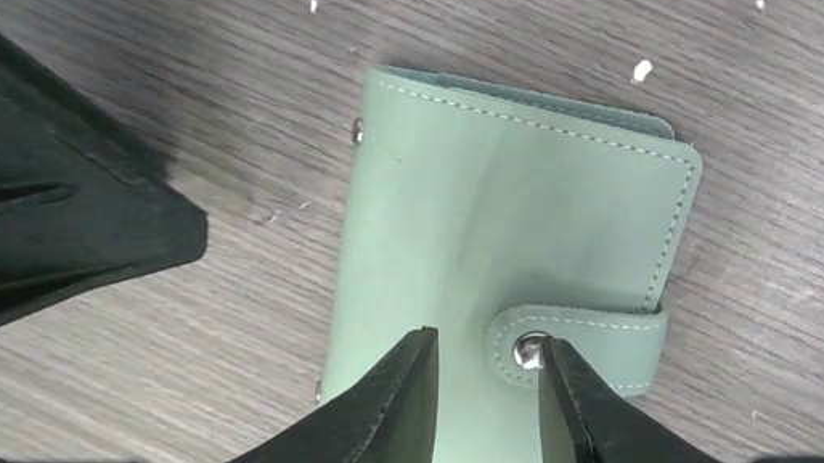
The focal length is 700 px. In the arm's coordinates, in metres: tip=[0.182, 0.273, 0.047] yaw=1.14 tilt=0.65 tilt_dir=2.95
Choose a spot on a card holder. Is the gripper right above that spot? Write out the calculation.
Card holder: at (522, 190)
Spot straight below the gripper: (493, 331)
Offset right in the image ≈ 0.006 m
Offset up in the image ≈ 0.033 m
Image right, in the arm's axes = (cos(yaw), sin(yaw)) = (cos(1.14), sin(1.14)) = (0.418, 0.909)
Image up, in the arm's axes = (-sin(yaw), cos(yaw)) = (-0.909, 0.418)
Move = offset right × image right + offset up × image up = 0.006 × (0.418, 0.909) + 0.033 × (-0.909, 0.418) = (-0.027, 0.019) m
Goal = tip + move = (0.182, 0.273) + (-0.027, 0.019) = (0.155, 0.292) m
Distance to move = √((-0.027)² + 0.019²) = 0.033 m
Lined up (within 0.02 m)? 0.033 ≥ 0.02, so no
